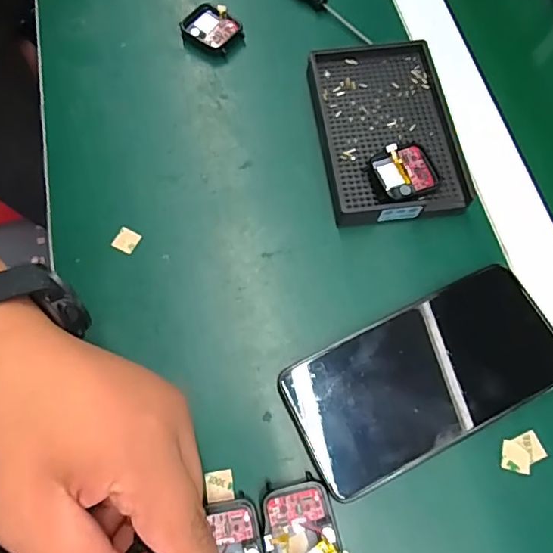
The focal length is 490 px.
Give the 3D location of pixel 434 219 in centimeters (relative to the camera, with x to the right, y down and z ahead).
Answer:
(10.8, -4.0, 33.7)

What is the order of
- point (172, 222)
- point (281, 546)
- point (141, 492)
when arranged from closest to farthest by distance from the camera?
1. point (141, 492)
2. point (281, 546)
3. point (172, 222)

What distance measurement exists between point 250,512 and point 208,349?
0.093 meters

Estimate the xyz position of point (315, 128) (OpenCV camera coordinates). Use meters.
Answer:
(0.028, -0.110, 0.354)

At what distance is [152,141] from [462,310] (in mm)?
244

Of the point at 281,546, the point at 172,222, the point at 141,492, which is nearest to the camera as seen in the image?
the point at 141,492

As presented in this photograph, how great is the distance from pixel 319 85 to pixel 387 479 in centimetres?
26.7

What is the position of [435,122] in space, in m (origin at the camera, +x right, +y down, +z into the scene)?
(0.115, -0.112, 0.349)

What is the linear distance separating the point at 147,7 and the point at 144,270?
0.236m

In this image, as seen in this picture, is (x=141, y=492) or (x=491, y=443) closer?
(x=141, y=492)

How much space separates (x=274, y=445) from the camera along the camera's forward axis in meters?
0.294

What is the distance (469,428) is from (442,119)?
21.0cm

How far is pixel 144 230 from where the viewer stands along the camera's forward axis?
332 mm

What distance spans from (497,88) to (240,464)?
3.020ft

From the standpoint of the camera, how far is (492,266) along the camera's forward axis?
1.035ft

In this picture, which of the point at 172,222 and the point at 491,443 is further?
the point at 172,222

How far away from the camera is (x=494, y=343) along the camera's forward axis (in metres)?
0.302

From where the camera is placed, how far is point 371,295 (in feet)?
1.043

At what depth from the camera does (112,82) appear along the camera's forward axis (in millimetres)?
371

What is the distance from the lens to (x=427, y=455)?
0.931 ft

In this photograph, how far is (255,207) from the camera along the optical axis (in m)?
0.340

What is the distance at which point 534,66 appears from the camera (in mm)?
896
